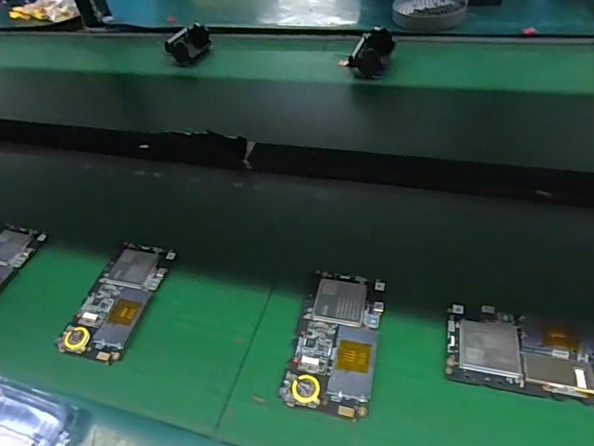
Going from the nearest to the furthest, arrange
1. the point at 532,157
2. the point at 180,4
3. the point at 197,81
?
the point at 532,157 < the point at 197,81 < the point at 180,4

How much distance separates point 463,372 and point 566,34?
580 mm

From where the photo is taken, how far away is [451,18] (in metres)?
0.74

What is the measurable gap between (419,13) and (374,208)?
0.41 m

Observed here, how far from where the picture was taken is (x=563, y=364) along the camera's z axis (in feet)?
1.14

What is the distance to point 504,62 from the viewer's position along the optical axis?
677 millimetres

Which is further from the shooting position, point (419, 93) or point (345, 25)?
point (345, 25)

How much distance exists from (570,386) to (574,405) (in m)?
0.01

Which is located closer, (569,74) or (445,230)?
(445,230)

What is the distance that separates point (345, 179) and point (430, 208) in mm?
100

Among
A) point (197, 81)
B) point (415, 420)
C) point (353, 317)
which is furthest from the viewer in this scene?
point (197, 81)

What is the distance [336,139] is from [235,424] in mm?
453

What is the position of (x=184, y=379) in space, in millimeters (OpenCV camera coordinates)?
(-90, 125, 362)

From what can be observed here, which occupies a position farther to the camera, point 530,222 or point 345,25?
point 345,25

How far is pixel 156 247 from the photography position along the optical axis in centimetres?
46.8

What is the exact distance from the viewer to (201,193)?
1.735 ft

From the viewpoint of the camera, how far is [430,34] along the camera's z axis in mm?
732

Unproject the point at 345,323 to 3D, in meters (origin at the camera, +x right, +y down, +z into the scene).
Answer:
(0.039, 0.083, 0.383)

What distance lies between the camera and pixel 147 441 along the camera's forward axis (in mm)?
325

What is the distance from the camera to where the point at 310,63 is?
0.72m

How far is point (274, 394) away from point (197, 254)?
16.9cm

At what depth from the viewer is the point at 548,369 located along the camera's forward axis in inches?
13.49

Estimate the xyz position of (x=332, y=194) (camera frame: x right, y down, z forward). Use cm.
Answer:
(3.9, -3.2, 52.1)
